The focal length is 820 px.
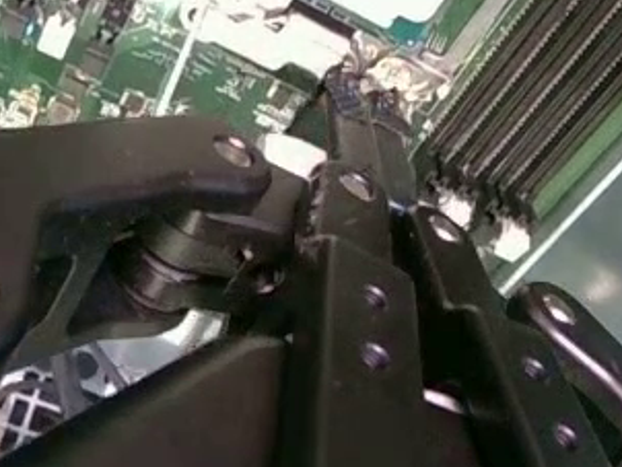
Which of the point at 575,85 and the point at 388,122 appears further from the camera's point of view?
the point at 575,85

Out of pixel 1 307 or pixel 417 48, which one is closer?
pixel 1 307

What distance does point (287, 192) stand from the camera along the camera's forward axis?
0.127 m

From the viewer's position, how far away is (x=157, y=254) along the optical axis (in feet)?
0.354

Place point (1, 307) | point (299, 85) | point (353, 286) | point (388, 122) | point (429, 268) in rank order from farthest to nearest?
1. point (299, 85)
2. point (388, 122)
3. point (429, 268)
4. point (353, 286)
5. point (1, 307)

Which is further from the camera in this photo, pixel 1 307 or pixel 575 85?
pixel 575 85

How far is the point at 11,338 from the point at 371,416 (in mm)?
32

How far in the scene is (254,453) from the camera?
2.91 inches

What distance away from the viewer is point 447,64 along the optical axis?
21.4cm

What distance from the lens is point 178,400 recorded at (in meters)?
0.074

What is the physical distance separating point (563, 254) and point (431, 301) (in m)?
0.137

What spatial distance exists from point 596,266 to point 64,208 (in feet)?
0.564

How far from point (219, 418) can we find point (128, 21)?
0.508 feet

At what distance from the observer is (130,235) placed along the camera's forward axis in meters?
0.108

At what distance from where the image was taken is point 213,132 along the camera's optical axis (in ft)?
0.381

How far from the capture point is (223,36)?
0.198 meters

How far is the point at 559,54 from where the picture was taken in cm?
21.0

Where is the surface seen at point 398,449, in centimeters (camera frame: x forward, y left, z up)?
(7.3, -0.8, -1.9)

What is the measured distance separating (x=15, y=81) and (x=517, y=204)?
0.143m

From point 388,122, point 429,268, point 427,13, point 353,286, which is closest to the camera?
point 353,286

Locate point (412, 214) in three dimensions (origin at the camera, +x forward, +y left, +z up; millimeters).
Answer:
(135, -17, 3)

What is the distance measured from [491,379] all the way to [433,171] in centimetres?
13.6

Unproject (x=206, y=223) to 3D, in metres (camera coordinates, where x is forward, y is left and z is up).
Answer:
(0.109, 0.014, 0.001)
